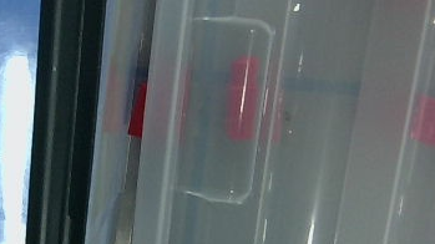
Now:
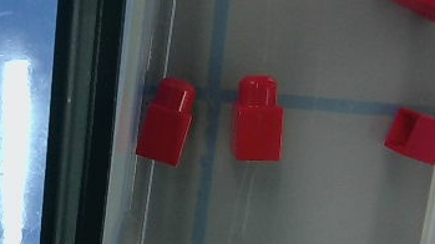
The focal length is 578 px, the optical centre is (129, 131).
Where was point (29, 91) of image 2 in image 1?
[24, 74]
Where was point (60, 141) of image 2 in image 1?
[46, 110]
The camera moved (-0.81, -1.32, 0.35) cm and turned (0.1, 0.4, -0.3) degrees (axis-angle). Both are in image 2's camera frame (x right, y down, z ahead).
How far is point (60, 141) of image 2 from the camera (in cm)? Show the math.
In image 1: (46, 110)
Lens distortion: small
Without the rotation = (46, 110) rotated by (-0.1, -0.4, 0.3) degrees = (42, 111)
Shift in y = 111 - 141 = -30 px
Pixels from centre = 111 - 131 = -20 px
Depth = (focal length * move down - pixels from centre * move ahead) / shift = (578 * (-1.32) - (-20) * 0.35) / (-30) = (-762.96 - (-7)) / (-30) = -755.96 / (-30) = 25.2 cm
